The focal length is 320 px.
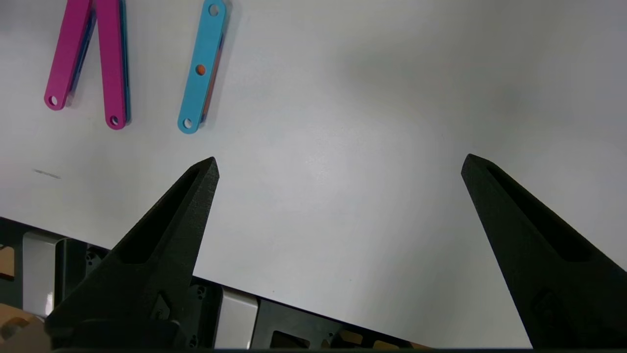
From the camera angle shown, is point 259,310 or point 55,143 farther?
point 259,310

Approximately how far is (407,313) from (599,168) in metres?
0.21

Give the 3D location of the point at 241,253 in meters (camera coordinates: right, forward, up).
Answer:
(-0.080, 0.343, -0.078)

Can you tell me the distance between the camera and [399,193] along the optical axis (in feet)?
0.97

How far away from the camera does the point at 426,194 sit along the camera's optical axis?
0.957 feet

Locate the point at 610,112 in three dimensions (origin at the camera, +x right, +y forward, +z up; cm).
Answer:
(23.3, 25.0, 5.4)

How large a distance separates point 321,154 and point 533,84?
183 millimetres

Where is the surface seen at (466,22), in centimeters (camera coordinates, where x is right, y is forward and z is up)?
(11.8, 24.9, 12.4)

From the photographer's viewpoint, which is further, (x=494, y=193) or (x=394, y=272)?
(x=394, y=272)

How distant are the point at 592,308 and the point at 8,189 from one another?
0.51 m

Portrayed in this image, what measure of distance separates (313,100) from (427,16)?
4.44 inches

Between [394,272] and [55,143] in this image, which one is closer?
[394,272]

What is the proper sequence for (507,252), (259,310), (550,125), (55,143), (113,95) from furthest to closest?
(259,310) → (55,143) → (113,95) → (550,125) → (507,252)

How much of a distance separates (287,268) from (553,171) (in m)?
0.26

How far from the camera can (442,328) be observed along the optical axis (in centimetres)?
32.8

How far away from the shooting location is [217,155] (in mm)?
314

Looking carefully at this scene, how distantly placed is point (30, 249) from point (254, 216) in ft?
1.29

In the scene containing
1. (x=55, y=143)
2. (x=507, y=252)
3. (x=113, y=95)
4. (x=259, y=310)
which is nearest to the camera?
(x=507, y=252)

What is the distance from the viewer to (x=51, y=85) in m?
0.31

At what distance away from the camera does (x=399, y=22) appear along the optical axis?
0.26 meters

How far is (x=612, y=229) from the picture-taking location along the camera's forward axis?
0.898 feet

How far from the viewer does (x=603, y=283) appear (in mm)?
70

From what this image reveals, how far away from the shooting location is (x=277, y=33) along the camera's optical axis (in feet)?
0.89
